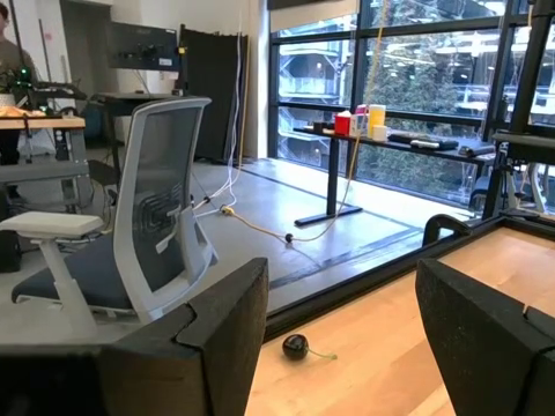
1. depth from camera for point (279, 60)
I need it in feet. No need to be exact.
15 ft
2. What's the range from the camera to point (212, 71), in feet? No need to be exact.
15 ft
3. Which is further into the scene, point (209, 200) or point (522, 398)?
point (209, 200)
